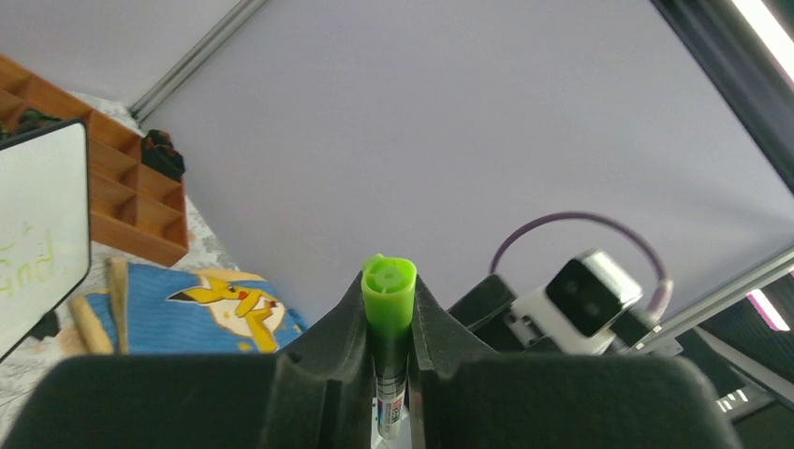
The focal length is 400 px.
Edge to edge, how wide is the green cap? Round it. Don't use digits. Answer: One centimetre.
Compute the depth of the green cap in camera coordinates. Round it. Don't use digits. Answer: Nine centimetres.
